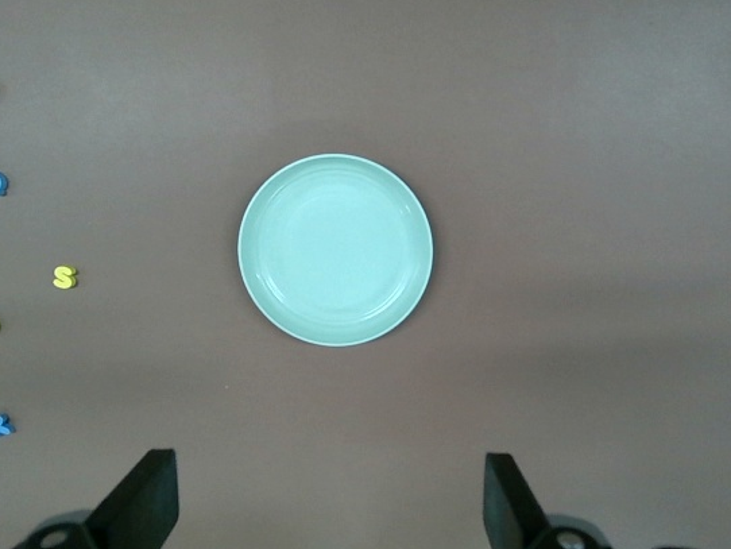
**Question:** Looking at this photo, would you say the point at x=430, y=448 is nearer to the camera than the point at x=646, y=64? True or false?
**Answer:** false

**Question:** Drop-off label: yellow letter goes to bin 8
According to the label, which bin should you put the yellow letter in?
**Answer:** The yellow letter should go in bin 8.

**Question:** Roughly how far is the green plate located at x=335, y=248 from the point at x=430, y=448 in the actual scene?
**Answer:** roughly 25.7cm

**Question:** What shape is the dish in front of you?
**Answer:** The dish is round.

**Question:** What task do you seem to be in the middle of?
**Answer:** I can't tell for certain, but it may involve picking up the small letters and perhaps putting them on the plate, as my gripper is open and holding nothing.

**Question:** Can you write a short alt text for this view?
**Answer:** An empty turquoise plate on a plain grey-brown surface, with a few small coloured letter-like pieces to the left and two dark gripper fingers at the bottom.

